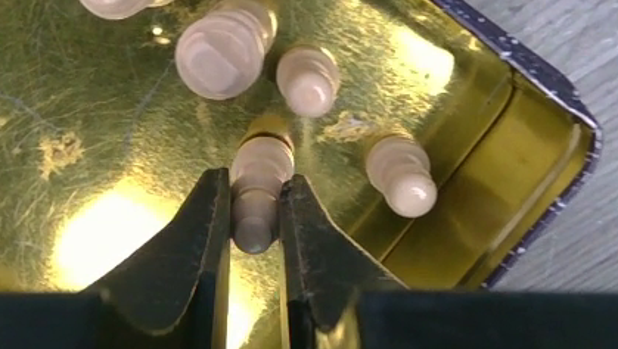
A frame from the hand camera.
Q: Where along the depth axis is the spot at 117,108, counting from the camera?
A. 17 cm B. 11 cm
A: A.
Q: closest to cam between the spot at 92,196 and the spot at 332,94?
A. the spot at 332,94 B. the spot at 92,196
A: A.
Q: From the camera's viewpoint, is the spot at 75,134 closer in than the spot at 219,175?
A. No B. Yes
A: A.
Q: What's the depth of the spot at 77,246 in this frame?
A. 10 cm B. 19 cm
A: B.
Q: Tell me the distance from the viewpoint to the spot at 152,184.
A. 18 cm B. 9 cm
A: A.
Q: Next, the distance between the spot at 219,175 and the spot at 75,134.
A. 11 cm B. 3 cm C. 6 cm
A: C.
